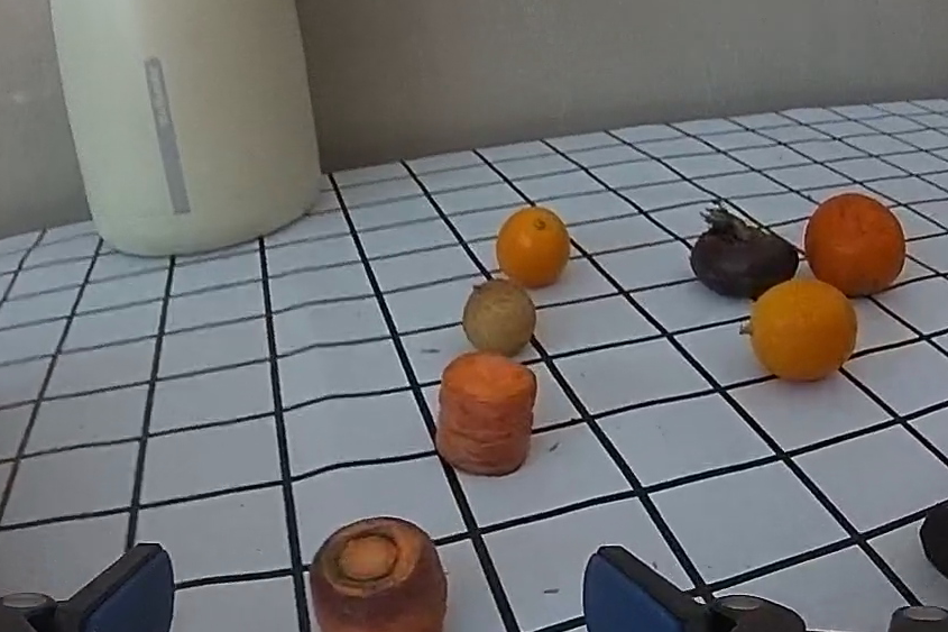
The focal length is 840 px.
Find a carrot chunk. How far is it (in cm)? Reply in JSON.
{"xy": [377, 595], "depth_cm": 16.7}
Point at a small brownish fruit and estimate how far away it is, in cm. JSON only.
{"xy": [499, 314], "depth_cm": 28.9}
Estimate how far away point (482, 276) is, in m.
0.36
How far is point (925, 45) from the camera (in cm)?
57.6
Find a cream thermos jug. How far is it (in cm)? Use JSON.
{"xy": [178, 29], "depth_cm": 37.7}
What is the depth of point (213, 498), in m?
0.25
